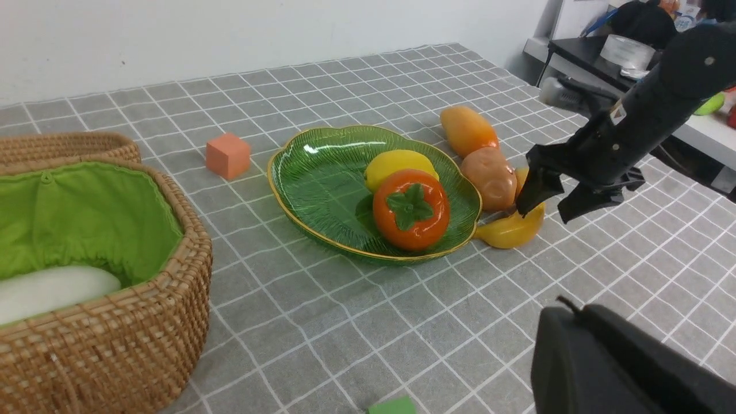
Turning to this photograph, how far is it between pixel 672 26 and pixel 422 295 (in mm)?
1287

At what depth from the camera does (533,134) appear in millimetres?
959

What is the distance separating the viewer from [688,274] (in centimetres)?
70.4

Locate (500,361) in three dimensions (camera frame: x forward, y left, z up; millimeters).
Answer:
(514, -127, -147)

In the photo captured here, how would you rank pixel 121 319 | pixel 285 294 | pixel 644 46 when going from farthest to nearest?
pixel 644 46 → pixel 285 294 → pixel 121 319

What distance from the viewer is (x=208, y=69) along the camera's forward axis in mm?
831

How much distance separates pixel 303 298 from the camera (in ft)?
1.70

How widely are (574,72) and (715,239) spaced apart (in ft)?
2.59

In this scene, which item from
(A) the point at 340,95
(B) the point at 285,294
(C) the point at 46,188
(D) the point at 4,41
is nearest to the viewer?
(C) the point at 46,188

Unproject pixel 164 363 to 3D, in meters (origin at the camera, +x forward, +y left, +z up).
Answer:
(0.356, 0.141, -0.103)

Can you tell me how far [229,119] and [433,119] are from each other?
1.171 ft

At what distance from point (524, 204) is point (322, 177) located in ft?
0.84

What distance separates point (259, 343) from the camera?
1.524 ft

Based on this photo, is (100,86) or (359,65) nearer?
(100,86)

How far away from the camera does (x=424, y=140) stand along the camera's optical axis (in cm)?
84.3

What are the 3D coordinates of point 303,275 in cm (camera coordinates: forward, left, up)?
(54.5, 7.2, -6.5)

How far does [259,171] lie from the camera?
67.5cm

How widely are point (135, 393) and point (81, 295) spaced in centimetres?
9.4

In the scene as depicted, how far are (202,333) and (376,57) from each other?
836mm

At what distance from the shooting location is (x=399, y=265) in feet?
1.89

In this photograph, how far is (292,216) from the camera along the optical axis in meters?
0.56

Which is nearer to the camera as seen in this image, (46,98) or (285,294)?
(285,294)
